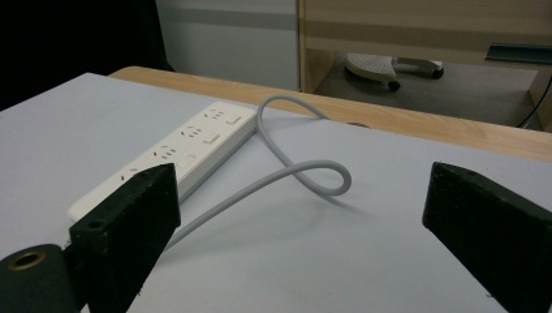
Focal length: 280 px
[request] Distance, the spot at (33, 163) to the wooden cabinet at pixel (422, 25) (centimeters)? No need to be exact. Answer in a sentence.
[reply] The 3D distance between the spot at (33, 163) and the wooden cabinet at pixel (422, 25) comes to 136 cm.
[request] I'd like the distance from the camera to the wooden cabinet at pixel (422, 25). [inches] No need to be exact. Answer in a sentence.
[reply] The depth of the wooden cabinet at pixel (422, 25) is 47 in.
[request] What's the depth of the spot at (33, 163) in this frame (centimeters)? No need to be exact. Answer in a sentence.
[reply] The spot at (33, 163) appears at a camera distance of 35 cm.
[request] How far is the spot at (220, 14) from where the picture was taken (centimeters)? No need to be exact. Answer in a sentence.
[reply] The spot at (220, 14) lies at roughly 147 cm from the camera.
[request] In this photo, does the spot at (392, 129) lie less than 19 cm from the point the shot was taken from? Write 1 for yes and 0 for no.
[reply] 0
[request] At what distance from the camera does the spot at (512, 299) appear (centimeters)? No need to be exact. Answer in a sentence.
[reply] The range from the camera to the spot at (512, 299) is 7 cm.
